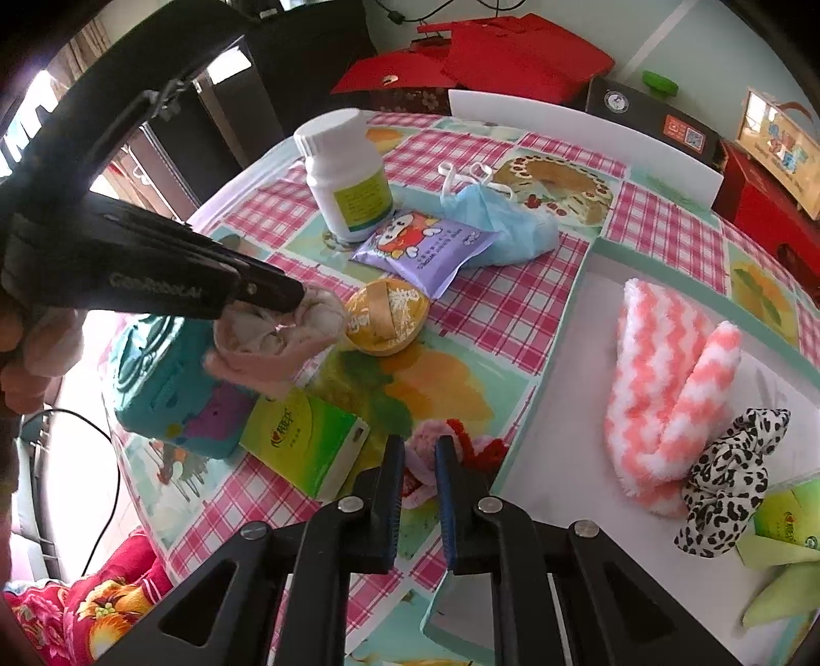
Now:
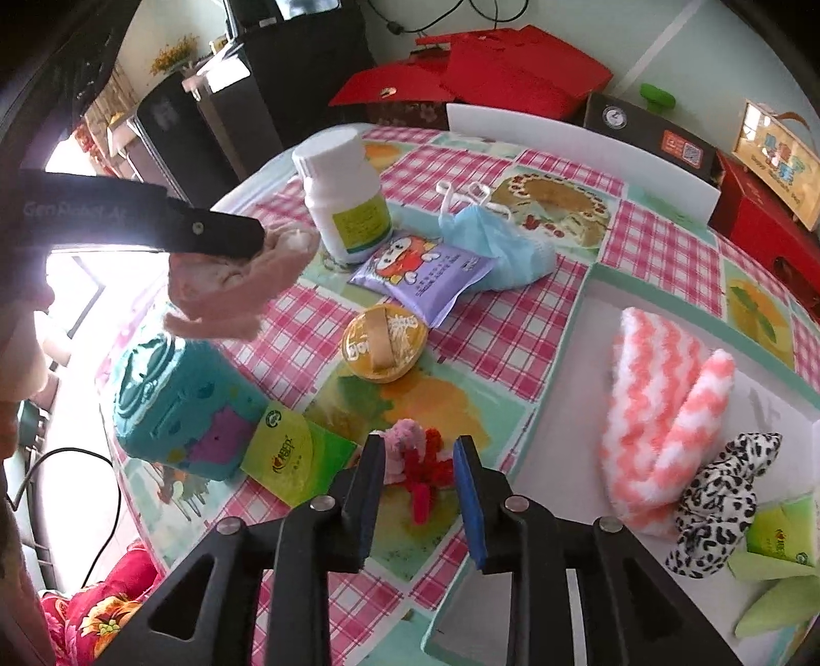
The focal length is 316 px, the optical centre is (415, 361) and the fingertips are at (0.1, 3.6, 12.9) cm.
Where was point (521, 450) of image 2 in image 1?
[524, 423]
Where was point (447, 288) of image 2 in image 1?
[448, 261]
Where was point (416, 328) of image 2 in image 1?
[417, 300]
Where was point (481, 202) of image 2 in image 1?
[483, 181]
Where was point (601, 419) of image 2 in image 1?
[606, 392]
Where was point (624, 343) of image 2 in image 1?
[628, 314]
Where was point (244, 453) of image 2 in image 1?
[243, 428]
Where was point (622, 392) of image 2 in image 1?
[627, 364]
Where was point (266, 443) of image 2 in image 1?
[265, 418]
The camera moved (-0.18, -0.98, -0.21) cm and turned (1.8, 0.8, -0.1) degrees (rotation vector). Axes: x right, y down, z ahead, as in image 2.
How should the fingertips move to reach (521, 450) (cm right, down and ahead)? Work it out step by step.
Match in image 1: (524, 423)
Lens distortion: too large to triangulate
Depth ≈ 14.8 cm
Right of the camera ≈ 5.3 cm
Down from the camera ≈ 4.5 cm
From the fingertips = (right, down, depth) - fingertips = (5.3, 4.5, 14.8) - (0.1, 3.6, 12.9) = (5.2, 0.9, 1.9) cm
Between the fingers? no
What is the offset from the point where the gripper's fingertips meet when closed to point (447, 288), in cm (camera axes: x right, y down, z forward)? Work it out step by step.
Match in image 1: (448, 261)
Lens distortion: too large to triangulate
Depth ≈ 18.2 cm
Right of the camera = (x - centre x) × depth / focal length = (447 - 415) × 18.2 / 316 = 1.8 cm
Down from the camera = (y - centre y) × depth / focal length = (288 - 361) × 18.2 / 316 = -4.2 cm
From the fingertips = (right, down, depth) - fingertips = (1.8, -4.2, 18.2) - (0.1, 3.6, 12.9) = (1.7, -7.8, 5.3) cm
Between the fingers? no
